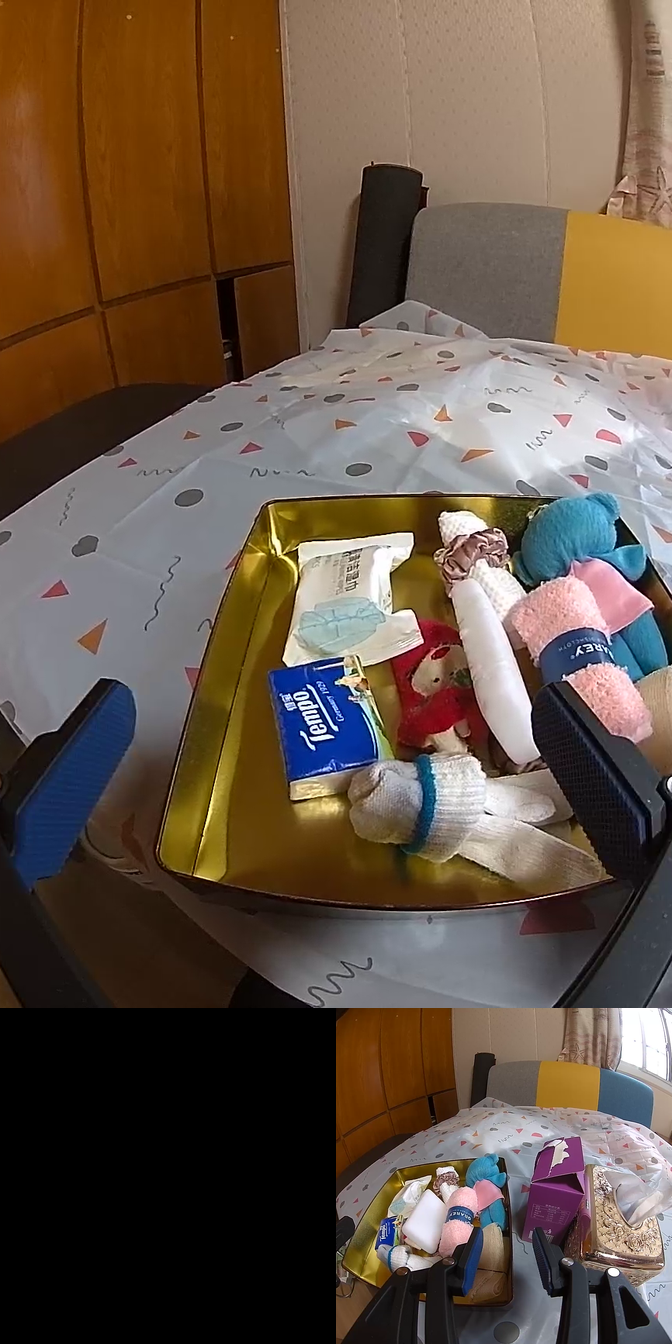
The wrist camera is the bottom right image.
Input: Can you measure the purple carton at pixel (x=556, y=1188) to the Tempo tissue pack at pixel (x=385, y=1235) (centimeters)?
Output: approx. 27.4 centimeters
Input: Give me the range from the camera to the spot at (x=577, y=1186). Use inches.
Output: approx. 6.2 inches
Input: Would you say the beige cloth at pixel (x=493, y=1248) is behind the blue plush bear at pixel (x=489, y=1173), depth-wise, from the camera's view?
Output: no
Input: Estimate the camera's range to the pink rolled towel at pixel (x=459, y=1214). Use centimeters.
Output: approx. 21.0 centimeters
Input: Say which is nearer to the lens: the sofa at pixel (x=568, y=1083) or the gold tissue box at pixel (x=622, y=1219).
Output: the gold tissue box
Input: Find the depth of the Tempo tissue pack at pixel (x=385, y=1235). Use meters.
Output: approx. 0.202 meters
